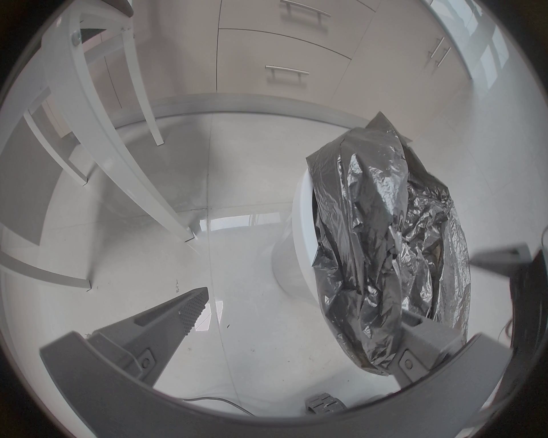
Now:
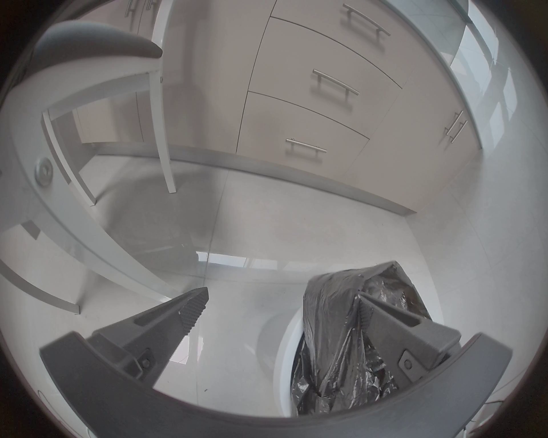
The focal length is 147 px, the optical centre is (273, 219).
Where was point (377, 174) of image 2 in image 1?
[365, 96]
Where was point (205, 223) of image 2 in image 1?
[198, 161]
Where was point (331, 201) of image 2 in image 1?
[323, 129]
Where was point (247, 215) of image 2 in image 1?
[239, 147]
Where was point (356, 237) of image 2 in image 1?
hidden
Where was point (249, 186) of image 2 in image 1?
[237, 123]
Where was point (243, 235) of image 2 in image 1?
[238, 164]
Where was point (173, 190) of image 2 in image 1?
[160, 141]
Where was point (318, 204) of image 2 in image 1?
[310, 132]
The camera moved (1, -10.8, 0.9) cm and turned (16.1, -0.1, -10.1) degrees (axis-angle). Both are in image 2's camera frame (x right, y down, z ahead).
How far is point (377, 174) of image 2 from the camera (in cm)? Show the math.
In image 1: (365, 96)
Lens distortion: too large to triangulate
Depth by eye ~ 57.3 cm
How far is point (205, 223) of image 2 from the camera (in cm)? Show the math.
In image 1: (198, 161)
Lens distortion: too large to triangulate
Depth by eye ~ 43.5 cm
